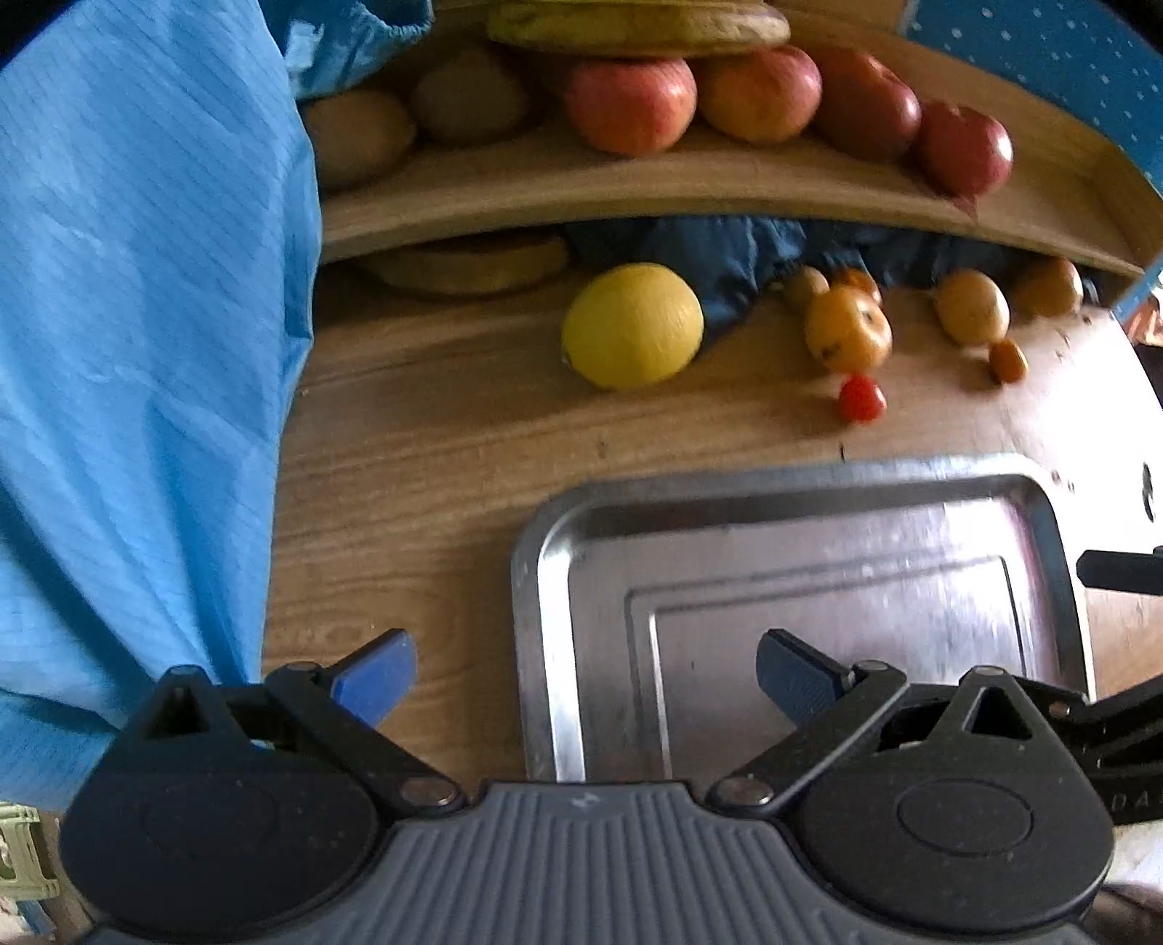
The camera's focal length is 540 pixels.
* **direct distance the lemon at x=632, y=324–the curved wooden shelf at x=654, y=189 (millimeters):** 73
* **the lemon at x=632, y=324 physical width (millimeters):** 63
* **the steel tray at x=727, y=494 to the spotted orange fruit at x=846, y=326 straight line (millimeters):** 106
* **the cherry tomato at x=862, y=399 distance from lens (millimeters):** 234
